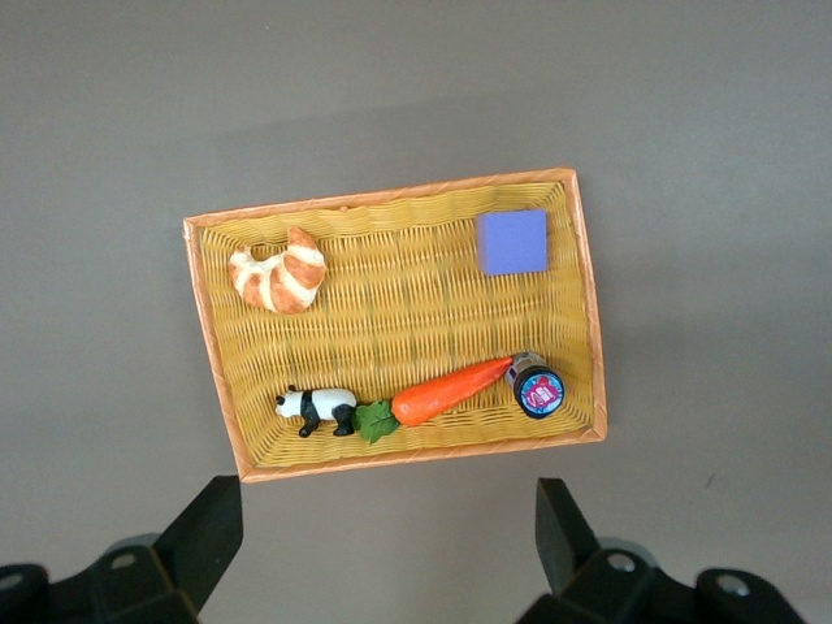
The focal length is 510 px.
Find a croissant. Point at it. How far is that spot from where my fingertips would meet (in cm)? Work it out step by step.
Where the fingertips would meet: pixel (388, 508), depth ≈ 16.4 cm
Croissant: pixel (281, 285), depth ≈ 51.6 cm
Forward = object depth - fingertip depth = 51.6 - 16.4 = 35.2 cm
Right of the fingertips ≈ -13.2 cm
Down from the fingertips ≈ -9.5 cm
Total distance = sqrt(forward^2 + right^2 + down^2) = sqrt(35.2^2 + (-13.2)^2 + (-9.5)^2) = 38.8 cm
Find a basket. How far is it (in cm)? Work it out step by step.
Location: (406, 311)
Edge pixels: (208, 352), (596, 301)
Size in the image = sqrt((596 - 208)^2 + (352 - 301)^2) = 391 px
True size ≈ 39.7 cm
Depth = focal length * true size / size in the image = 510 * 39.7 / 391 = 51.8 cm
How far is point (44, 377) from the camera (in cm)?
58.4
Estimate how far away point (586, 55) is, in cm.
53.6
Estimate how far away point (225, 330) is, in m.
0.533
